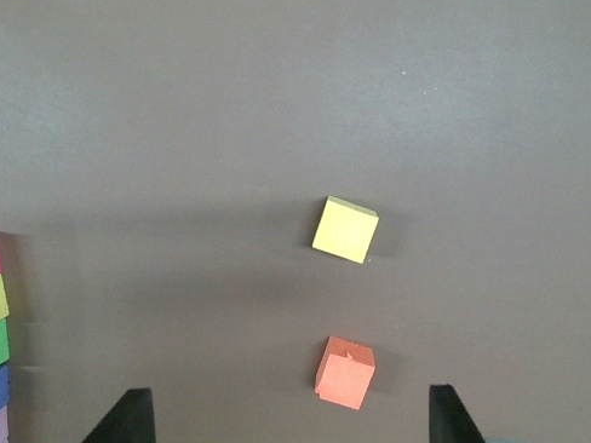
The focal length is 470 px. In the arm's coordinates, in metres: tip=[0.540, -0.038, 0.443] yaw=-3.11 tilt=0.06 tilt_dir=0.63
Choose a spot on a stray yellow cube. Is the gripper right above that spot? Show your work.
Stray yellow cube: pixel (346, 226)
Spot straight below the gripper: (327, 223)
Offset right in the image: about 0.022 m
Offset up in the image: about -0.004 m
Image right, in the arm's axes = (cos(yaw), sin(yaw)) = (cos(-3.11), sin(-3.11)) = (-1.000, -0.032)
Image up, in the arm's axes = (-sin(yaw), cos(yaw)) = (0.032, -1.000)
Move = offset right * image right + offset up * image up = 0.022 * (-1.000, -0.032) + (-0.004) * (0.032, -1.000) = (-0.022, 0.003) m
Goal = tip + move = (0.540, -0.038) + (-0.022, 0.003) = (0.518, -0.035) m
Distance to move = sqrt((-0.022)^2 + 0.003^2) = 0.022 m
Lined up (within 0.02 m)? 0.022 >= 0.02, so no
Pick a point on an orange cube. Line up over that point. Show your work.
Orange cube: pixel (346, 368)
Spot straight below the gripper: (327, 223)
Offset right in the image: about 0.021 m
Offset up in the image: about -0.180 m
Image right, in the arm's axes = (cos(yaw), sin(yaw)) = (cos(-3.11), sin(-3.11)) = (-1.000, -0.032)
Image up, in the arm's axes = (-sin(yaw), cos(yaw)) = (0.032, -1.000)
Move = offset right * image right + offset up * image up = 0.021 * (-1.000, -0.032) + (-0.180) * (0.032, -1.000) = (-0.027, 0.179) m
Goal = tip + move = (0.540, -0.038) + (-0.027, 0.179) = (0.513, 0.141) m
Distance to move = sqrt((-0.027)^2 + 0.179^2) = 0.181 m
Lined up already (within 0.02 m)? 0.181 >= 0.02, so no
